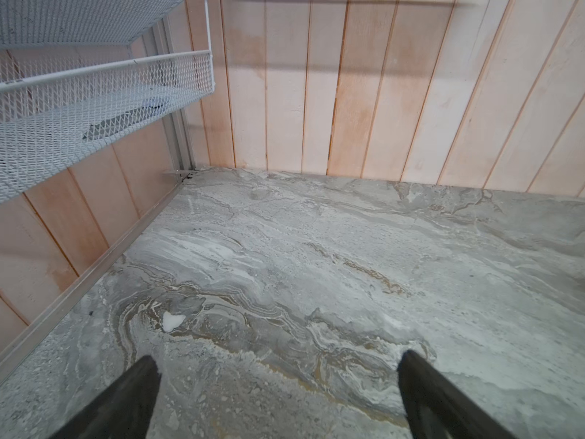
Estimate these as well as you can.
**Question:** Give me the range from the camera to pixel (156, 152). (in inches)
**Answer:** 16.7 in.

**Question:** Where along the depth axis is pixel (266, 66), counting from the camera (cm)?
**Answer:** 41.0 cm.

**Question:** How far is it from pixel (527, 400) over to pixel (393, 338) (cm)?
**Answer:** 9.2 cm.

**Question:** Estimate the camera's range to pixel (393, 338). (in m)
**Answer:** 0.216 m.

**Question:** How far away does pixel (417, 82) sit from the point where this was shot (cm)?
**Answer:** 40.1 cm.

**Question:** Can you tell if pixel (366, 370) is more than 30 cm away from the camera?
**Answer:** No.

